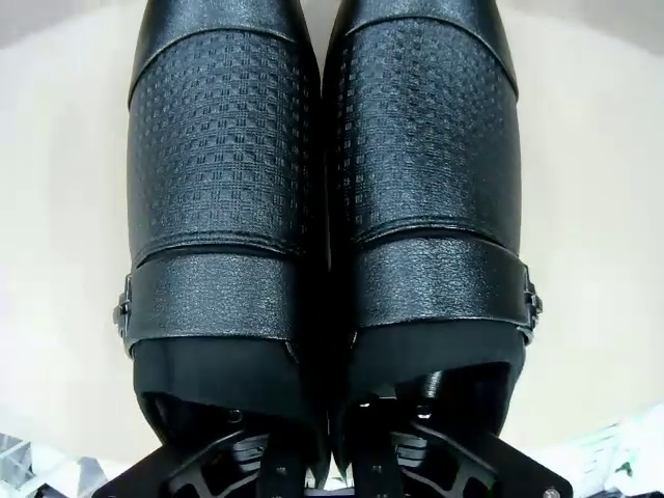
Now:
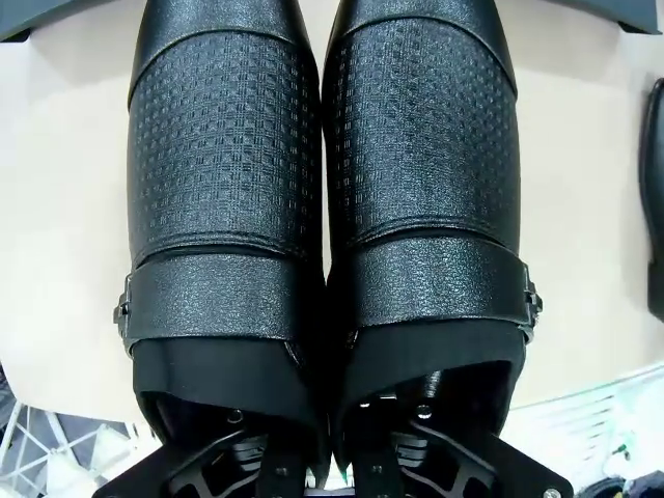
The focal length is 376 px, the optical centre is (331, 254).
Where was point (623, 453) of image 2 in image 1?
[625, 471]
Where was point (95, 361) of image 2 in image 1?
[32, 391]
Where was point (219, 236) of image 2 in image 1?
moved
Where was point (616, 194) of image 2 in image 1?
out of view
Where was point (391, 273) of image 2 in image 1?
moved
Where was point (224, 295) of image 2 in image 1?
moved
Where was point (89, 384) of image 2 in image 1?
[31, 413]
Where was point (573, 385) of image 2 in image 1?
[594, 426]
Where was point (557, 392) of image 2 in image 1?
[576, 434]
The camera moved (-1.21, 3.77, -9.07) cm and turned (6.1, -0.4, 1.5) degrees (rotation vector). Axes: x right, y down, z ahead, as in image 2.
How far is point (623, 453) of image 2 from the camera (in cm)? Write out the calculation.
In image 1: (625, 471)
Lens distortion: too large to triangulate
Depth ≈ 48.3 cm
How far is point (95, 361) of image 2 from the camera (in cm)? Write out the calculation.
In image 1: (32, 391)
Lens distortion: too large to triangulate
Depth ≈ 29.7 cm
